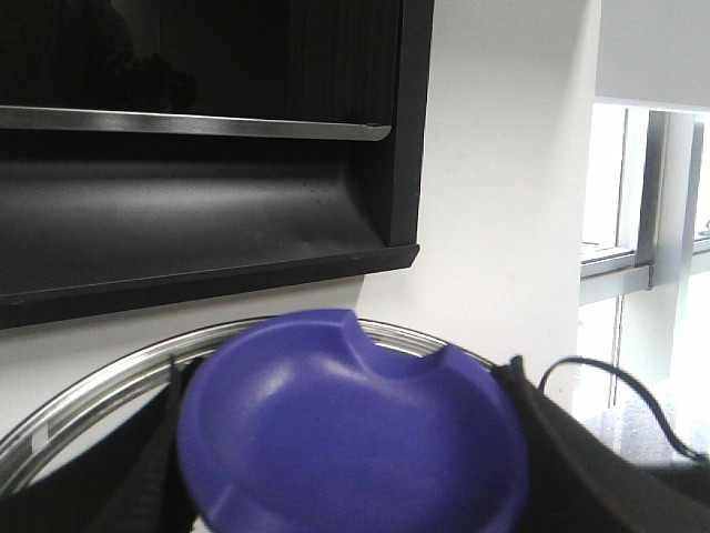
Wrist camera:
Estimate depth: the surface at (290,327). 10.5 centimeters
What's the as-the-crow-flies distance from the surface at (161,369) to the surface at (643,23)? 111.7 centimeters
camera distance: the surface at (376,171) less than the surface at (39,347)? Return a boolean. false
what is distance of the surface at (643,23) to the camera 102.5 centimeters
Report the depth value at the surface at (156,209). 39.8 centimeters
What's the depth to the surface at (558,109)? 71.2 centimeters
Let me know the depth of the surface at (161,369). 20.6 centimeters
